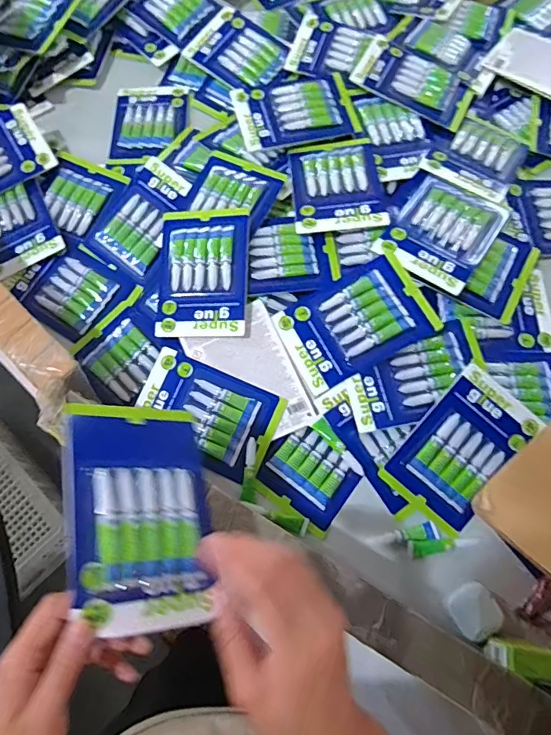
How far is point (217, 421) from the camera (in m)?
0.56
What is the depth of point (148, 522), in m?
0.35
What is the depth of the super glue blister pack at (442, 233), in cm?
59.8
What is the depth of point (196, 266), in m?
0.59
